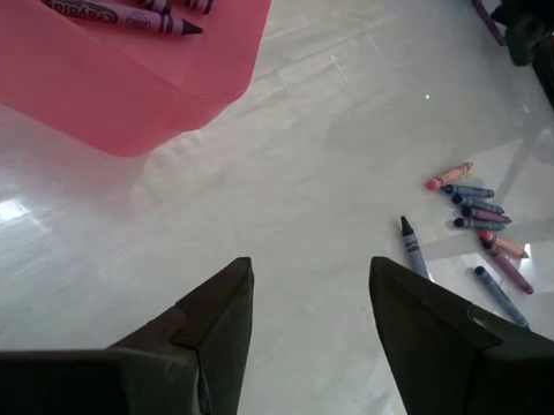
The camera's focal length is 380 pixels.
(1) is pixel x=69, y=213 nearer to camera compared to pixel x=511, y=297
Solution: yes
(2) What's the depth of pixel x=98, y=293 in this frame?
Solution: approximately 14.3cm
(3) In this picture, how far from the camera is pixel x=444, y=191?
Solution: approximately 32.0cm
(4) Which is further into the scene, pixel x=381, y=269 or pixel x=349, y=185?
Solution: pixel x=349, y=185
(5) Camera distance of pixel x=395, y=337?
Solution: approximately 8.7cm
